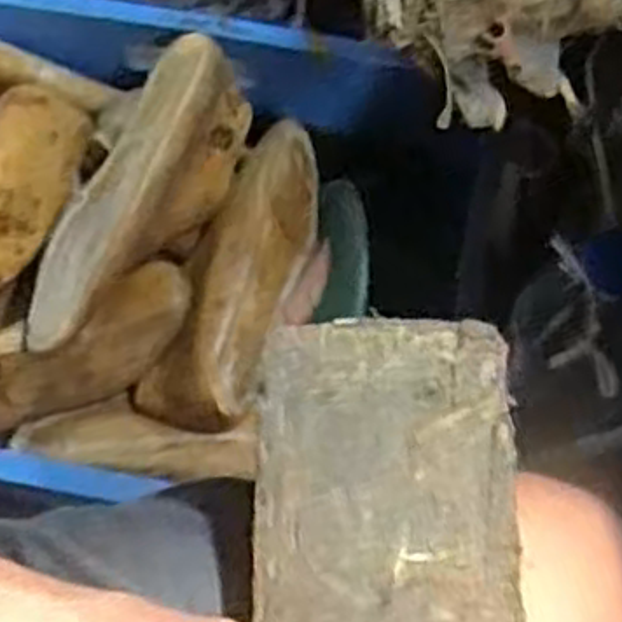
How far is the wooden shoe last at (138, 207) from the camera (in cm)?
77.0
